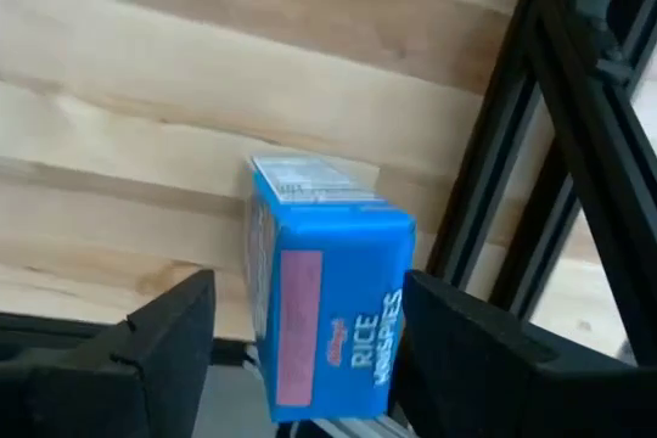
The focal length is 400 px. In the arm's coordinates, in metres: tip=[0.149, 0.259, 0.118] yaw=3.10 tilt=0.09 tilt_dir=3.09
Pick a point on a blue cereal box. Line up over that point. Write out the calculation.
Blue cereal box: pixel (326, 298)
Spot straight below the gripper: (310, 269)
Gap right in the picture ≈ 0.005 m
Gap up in the picture ≈ -0.011 m
Picture right, in the arm's axes = (cos(yaw), sin(yaw)) = (cos(3.10), sin(3.10)) = (-0.999, 0.042)
Picture up, in the arm's axes = (-sin(yaw), cos(yaw)) = (-0.042, -0.999)
Move = gap right × picture right + gap up × picture up = 0.005 × (-0.999, 0.042) + (-0.011) × (-0.042, -0.999) = (-0.005, 0.011) m
New position = tip + move = (0.149, 0.259) + (-0.005, 0.011) = (0.144, 0.270) m
Distance to move = √((-0.005)² + 0.011²) = 0.012 m
Lined up to begin with (within 0.02 m)? 0.012 < 0.02, so yes
